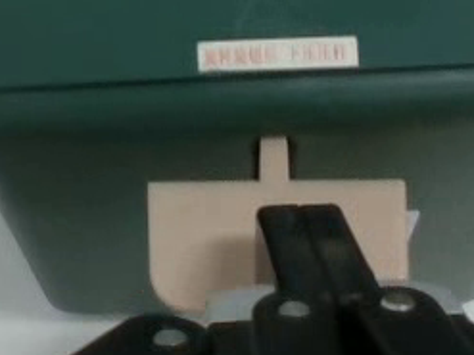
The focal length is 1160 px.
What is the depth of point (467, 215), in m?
0.269
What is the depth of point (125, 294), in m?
0.332
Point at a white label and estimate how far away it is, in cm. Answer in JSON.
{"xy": [294, 54], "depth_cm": 21.9}
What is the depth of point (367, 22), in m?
0.220
